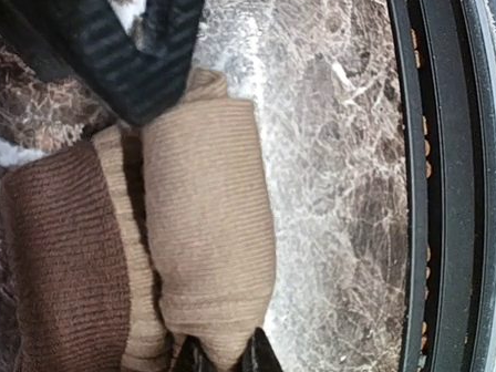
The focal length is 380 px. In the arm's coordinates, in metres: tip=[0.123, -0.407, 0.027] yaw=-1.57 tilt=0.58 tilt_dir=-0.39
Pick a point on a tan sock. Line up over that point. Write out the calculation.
Tan sock: pixel (208, 210)
Where the gripper would land: (225, 341)
Error right in the image ≈ -0.007 m
Error up in the image ≈ 0.036 m
Image right, in the arm's axes = (cos(yaw), sin(yaw)) = (cos(-1.57), sin(-1.57)) = (0.001, -1.000)
Image up, in the arm's axes = (-sin(yaw), cos(yaw)) = (1.000, 0.001)
Move = error right × image right + error up × image up = -0.007 × (0.001, -1.000) + 0.036 × (1.000, 0.001) = (0.036, 0.007) m
Goal = tip + move = (0.123, -0.407) + (0.036, 0.007) = (0.159, -0.400) m
Distance to move = √(0.036² + 0.007²) = 0.037 m
Lined up already (within 0.02 m)? 0.037 ≥ 0.02, so no
